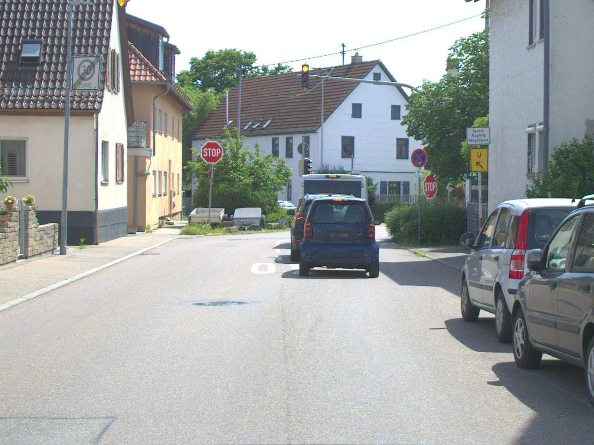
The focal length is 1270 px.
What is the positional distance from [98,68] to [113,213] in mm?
8340

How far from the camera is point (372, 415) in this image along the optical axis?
8.84 m

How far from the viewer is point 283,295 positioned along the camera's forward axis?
19199 millimetres

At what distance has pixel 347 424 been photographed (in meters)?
8.51

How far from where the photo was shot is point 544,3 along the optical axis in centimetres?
2794

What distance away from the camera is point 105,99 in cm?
3700

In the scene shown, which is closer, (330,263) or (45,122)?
(330,263)

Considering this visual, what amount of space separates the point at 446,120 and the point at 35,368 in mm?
30349

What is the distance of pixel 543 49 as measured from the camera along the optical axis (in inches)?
1089

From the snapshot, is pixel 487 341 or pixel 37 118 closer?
pixel 487 341

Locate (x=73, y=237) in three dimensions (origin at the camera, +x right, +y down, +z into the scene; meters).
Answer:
(-5.48, 0.36, 31.22)

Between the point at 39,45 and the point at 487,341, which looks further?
the point at 39,45

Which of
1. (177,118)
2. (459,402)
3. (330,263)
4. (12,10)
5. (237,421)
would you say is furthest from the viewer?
(177,118)

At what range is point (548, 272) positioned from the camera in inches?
424

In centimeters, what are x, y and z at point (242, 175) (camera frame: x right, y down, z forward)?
(-251, -216, 5838)

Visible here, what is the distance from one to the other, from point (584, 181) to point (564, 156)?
2.74ft

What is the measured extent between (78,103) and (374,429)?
29.7 m

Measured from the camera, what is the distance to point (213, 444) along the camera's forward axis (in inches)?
307

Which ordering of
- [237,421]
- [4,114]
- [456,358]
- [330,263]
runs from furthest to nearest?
1. [4,114]
2. [330,263]
3. [456,358]
4. [237,421]

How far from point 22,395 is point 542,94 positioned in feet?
65.3

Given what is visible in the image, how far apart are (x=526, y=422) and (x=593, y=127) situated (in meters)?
17.7

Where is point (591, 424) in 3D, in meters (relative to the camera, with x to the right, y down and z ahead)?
(2.02, 1.38, 8.74)

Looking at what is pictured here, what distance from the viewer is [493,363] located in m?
11.8
